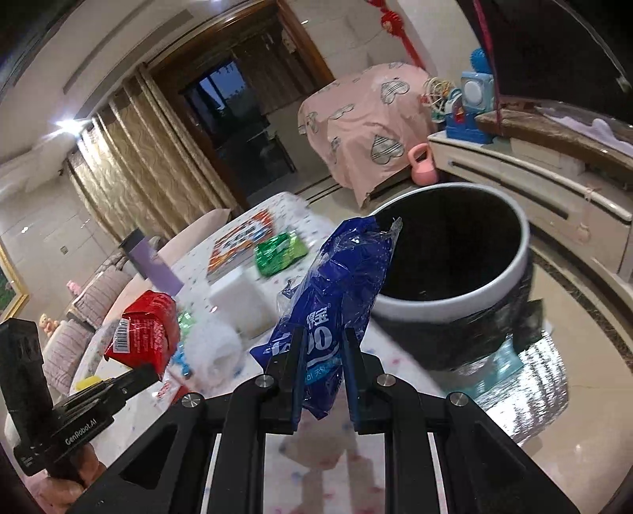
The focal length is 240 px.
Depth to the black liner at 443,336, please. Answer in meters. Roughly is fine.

It's roughly 0.17 m from the lens.

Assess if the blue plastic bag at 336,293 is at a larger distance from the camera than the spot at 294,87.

No.

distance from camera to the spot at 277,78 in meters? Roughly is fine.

2.63 m from the camera.

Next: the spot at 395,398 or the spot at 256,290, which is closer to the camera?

The spot at 395,398.

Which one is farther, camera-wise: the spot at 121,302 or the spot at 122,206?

Probably the spot at 122,206.

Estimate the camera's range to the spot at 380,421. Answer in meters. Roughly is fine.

I'd say 0.06 m.

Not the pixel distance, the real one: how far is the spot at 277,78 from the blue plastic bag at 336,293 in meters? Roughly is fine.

Just about 3.78 m.

